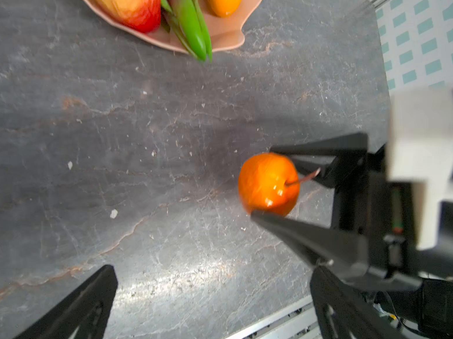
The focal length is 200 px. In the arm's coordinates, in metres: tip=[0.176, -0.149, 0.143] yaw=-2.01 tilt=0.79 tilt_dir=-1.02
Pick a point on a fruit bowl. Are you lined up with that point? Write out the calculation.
Fruit bowl: pixel (224, 27)
Spot straight below the gripper: (147, 237)
Error right in the picture ≈ 0.073 m
Error up in the picture ≈ 0.239 m
Picture right, in the arm's axes = (cos(yaw), sin(yaw)) = (cos(-2.01), sin(-2.01)) = (-0.425, -0.905)
Picture up, in the arm's axes = (-sin(yaw), cos(yaw)) = (0.905, -0.425)
Move = error right × picture right + error up × picture up = 0.073 × (-0.425, -0.905) + 0.239 × (0.905, -0.425) = (0.185, -0.168) m
Target = tip + move = (0.176, -0.149) + (0.185, -0.168) = (0.361, -0.317) m
Length of the move = √(0.185² + (-0.168)²) = 0.250 m
Lined up (within 0.02 m)? 0.250 ≥ 0.02, so no
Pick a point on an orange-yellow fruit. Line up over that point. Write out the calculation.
Orange-yellow fruit: pixel (267, 171)
Spot straight below the gripper: (147, 237)
Error right in the picture ≈ 0.076 m
Error up in the picture ≈ 0.059 m
Picture right, in the arm's axes = (cos(yaw), sin(yaw)) = (cos(-2.01), sin(-2.01)) = (-0.425, -0.905)
Picture up, in the arm's axes = (-sin(yaw), cos(yaw)) = (0.905, -0.425)
Move = error right × picture right + error up × picture up = 0.076 × (-0.425, -0.905) + 0.059 × (0.905, -0.425) = (0.021, -0.094) m
Target = tip + move = (0.176, -0.149) + (0.021, -0.094) = (0.197, -0.243) m
Length of the move = √(0.021² + (-0.094)²) = 0.096 m
Lined up before moving (within 0.02 m)? 0.096 ≥ 0.02, so no
